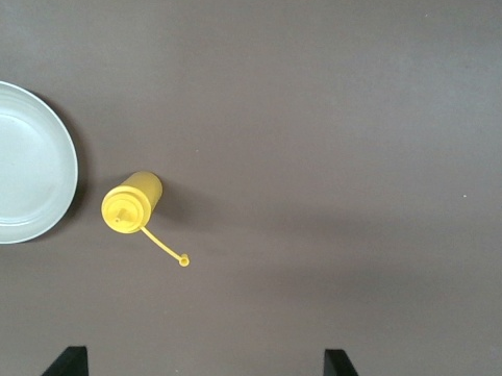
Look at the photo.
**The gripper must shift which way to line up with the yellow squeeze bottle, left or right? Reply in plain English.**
My answer: left.

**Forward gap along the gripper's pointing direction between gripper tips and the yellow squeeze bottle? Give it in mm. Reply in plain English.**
Roughly 224 mm.

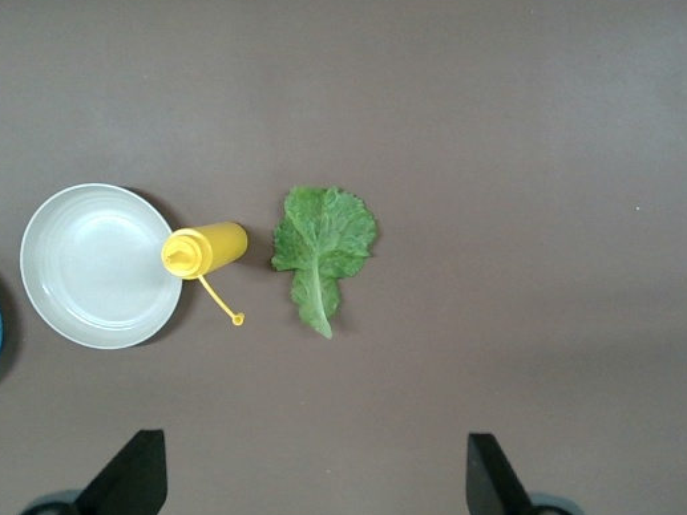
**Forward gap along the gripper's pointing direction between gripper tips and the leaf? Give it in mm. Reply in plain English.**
Roughly 432 mm.

